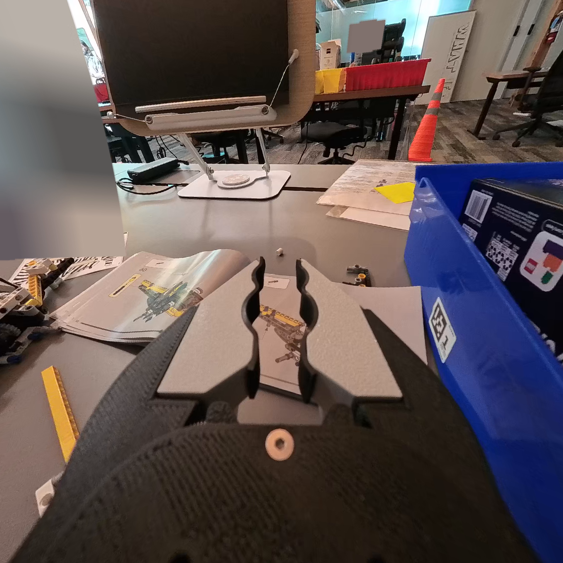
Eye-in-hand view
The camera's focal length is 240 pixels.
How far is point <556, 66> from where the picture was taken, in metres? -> 2.359m from the camera.
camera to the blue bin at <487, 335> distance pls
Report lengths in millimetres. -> 115mm.
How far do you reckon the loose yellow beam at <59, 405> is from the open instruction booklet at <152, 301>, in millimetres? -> Looks like 106mm.
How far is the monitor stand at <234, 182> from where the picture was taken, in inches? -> Estimated at 20.0in.
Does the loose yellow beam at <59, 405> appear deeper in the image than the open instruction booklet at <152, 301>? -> Nope
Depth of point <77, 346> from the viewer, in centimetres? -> Depth: 22.7cm.
